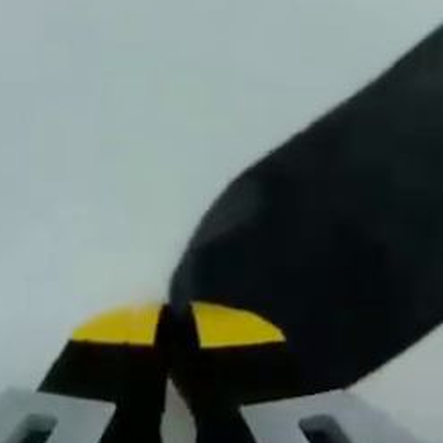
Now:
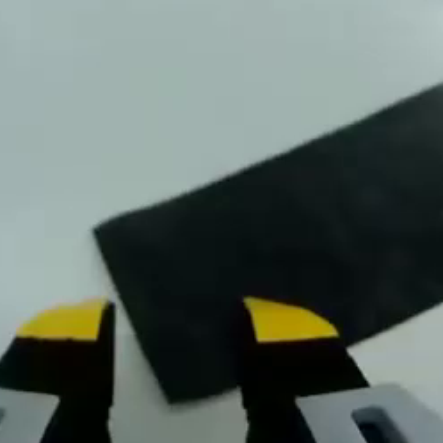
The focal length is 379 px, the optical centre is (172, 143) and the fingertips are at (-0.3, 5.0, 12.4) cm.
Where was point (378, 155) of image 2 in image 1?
[407, 113]
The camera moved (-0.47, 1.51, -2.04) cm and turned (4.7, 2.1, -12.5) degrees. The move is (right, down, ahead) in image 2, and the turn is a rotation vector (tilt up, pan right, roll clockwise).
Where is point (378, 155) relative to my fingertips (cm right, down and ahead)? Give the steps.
Same point in image 1: (407, 113)
Lens distortion: significant, but it mostly cancels in the depth
Corrected for the turn = (407, 113) rotated by (-4.7, -2.1, 12.5) degrees = (386, 193)
Parallax in y = 193 - 155 = 38 px
Pixels from centre = 193 - 143 = 50 px
Depth = (focal length * move down - pixels from centre * move ahead) / parallax = (379 * 1.51 - 50 * (-2.04)) / 38 = (572.29 - (-102)) / 38 = 674.29 / 38 = 17.7 cm
Right of the camera ≈ 10.8 cm
Down from the camera ≈ 0.6 cm
Offset = (right, down, depth) - fingertips = (10.8, 0.6, 17.7) - (-0.3, 5.0, 12.4) = (11.1, -4.4, 5.3) cm
Is that point where the fingertips would close? no
